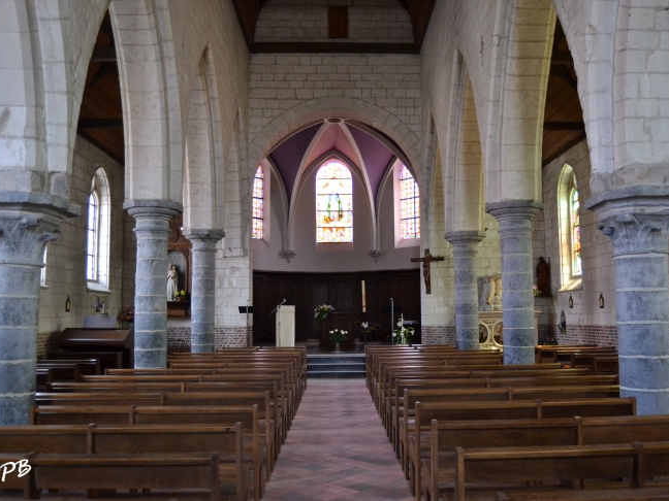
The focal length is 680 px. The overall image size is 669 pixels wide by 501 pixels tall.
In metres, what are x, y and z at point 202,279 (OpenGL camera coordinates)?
(-2.64, -0.59, -13.68)

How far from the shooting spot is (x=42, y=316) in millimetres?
14223

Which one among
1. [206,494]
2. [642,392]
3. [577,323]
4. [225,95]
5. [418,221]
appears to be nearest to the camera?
[206,494]

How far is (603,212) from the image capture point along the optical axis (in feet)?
19.6

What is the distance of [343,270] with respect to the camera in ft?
83.9

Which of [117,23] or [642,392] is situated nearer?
[642,392]

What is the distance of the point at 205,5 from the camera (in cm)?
1219

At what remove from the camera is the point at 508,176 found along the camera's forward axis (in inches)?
384

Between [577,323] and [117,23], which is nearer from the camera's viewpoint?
[117,23]

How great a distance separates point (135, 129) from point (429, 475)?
22.2 feet

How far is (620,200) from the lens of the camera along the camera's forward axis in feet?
19.0

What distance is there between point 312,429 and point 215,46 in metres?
7.80

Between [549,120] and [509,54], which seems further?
[549,120]

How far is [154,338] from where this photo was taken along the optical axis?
9.75 metres

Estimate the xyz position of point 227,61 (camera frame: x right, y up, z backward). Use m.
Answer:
(-2.28, 4.04, -14.51)

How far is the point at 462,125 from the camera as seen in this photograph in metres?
13.2

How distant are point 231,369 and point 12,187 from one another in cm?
409

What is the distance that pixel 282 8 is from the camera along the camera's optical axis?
1809 centimetres

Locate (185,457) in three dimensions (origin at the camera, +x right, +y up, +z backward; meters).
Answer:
(-0.77, -1.07, -3.53)

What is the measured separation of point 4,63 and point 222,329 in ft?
40.0

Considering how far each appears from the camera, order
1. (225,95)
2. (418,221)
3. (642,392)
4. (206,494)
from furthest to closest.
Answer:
(418,221) → (225,95) → (642,392) → (206,494)

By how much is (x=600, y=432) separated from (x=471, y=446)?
81 centimetres

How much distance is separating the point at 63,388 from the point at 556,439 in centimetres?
512
